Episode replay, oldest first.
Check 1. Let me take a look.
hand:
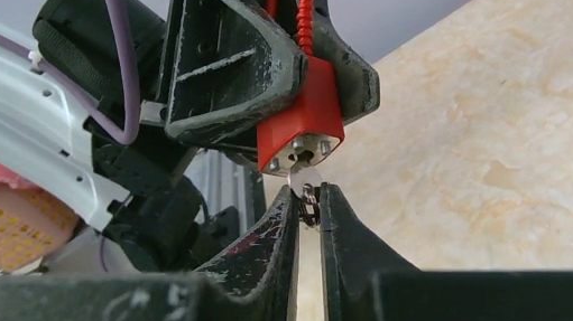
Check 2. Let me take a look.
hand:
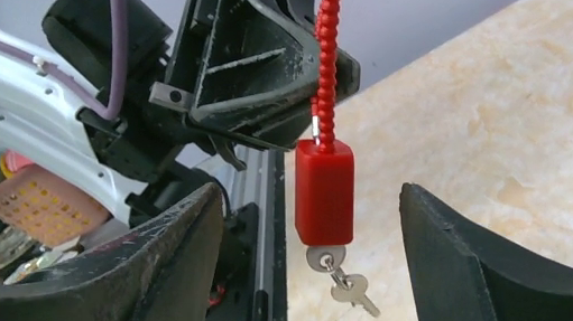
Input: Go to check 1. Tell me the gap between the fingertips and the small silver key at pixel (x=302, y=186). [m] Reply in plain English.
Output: The separation between the fingertips and the small silver key at pixel (x=302, y=186) measures 0.011 m.
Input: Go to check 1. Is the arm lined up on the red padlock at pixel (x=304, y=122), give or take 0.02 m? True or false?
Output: False
